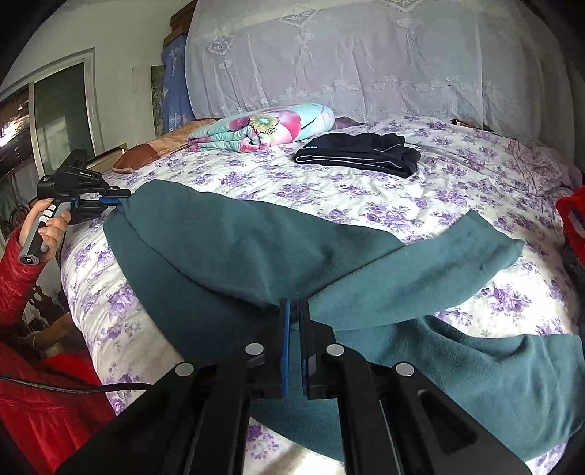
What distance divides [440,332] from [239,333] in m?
0.141

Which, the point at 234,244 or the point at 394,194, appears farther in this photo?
the point at 394,194

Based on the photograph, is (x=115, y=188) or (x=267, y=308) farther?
(x=115, y=188)

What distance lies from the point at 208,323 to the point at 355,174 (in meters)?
0.365

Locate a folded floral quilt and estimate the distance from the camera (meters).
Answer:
[263,125], 0.560 meters

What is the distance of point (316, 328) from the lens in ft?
0.296

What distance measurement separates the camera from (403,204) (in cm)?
29.4

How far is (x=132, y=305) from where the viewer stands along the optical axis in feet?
0.544

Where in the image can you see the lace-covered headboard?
[366,54]

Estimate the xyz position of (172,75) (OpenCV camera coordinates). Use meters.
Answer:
(-0.917, -1.307, 1.119)

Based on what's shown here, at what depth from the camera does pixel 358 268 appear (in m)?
0.165

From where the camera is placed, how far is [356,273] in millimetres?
158

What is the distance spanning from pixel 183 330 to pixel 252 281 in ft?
0.214

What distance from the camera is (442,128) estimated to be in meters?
0.520

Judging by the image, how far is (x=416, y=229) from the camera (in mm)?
247

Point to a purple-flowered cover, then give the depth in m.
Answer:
(328, 190), 0.348 m

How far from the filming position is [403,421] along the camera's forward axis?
4.4 cm

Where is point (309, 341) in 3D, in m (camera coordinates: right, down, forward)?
(0.006, 0.036, 0.082)

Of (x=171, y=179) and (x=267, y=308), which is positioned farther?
(x=171, y=179)

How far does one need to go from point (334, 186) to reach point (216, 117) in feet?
3.583
